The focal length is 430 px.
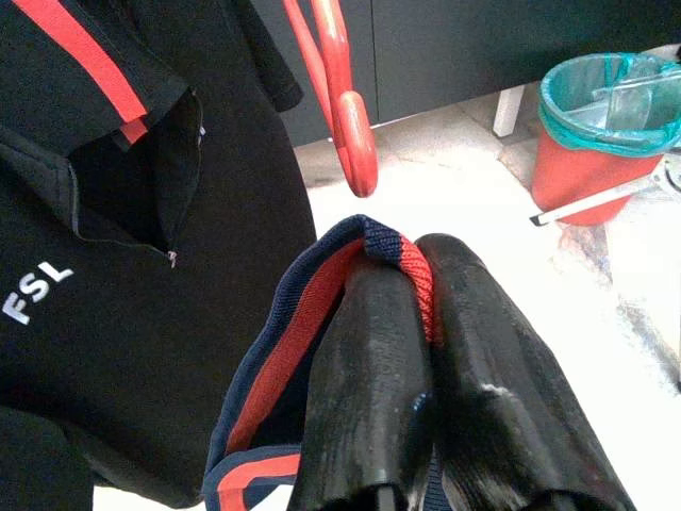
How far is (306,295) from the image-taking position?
9.8 cm

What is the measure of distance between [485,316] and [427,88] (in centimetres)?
85.6

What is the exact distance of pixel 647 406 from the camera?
70.6 cm

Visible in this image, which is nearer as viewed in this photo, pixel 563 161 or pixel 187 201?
pixel 187 201

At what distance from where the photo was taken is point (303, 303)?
100 millimetres

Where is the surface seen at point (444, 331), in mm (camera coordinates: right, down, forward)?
(15, 12, 65)

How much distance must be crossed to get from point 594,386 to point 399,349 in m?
0.824

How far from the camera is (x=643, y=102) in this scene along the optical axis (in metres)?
0.735

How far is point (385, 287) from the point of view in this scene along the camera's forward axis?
2.71 inches

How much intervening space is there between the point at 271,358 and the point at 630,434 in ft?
2.595

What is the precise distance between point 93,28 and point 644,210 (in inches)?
42.10

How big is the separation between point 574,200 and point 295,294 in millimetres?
916

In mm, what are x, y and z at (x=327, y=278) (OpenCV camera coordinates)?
(-3, 6, 94)

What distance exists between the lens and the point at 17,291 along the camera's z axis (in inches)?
9.97

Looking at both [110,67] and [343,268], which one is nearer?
[343,268]

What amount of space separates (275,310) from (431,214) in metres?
0.928

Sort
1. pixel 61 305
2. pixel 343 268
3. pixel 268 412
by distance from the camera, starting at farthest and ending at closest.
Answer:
pixel 61 305, pixel 268 412, pixel 343 268

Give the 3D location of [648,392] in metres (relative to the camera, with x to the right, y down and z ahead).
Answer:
(0.511, 0.237, 0.718)

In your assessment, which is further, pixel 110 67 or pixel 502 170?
pixel 502 170

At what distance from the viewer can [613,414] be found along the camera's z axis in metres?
0.704

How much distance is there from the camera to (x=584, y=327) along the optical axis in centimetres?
79.8

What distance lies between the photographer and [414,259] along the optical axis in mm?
76

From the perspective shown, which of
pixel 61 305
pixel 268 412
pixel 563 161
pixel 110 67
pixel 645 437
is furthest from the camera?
pixel 563 161
